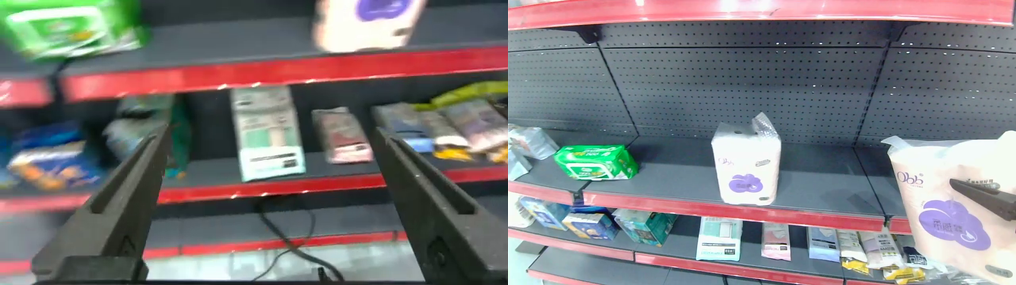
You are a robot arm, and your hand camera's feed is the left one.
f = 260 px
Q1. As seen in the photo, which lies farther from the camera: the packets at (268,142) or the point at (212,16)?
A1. packets at (268,142)

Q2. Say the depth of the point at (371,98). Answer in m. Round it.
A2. 0.86

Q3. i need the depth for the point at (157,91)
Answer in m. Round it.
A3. 0.43

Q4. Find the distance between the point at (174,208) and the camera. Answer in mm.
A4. 1028

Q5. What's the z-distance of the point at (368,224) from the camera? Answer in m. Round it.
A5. 1.03

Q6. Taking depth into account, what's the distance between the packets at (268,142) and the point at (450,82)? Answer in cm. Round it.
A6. 66

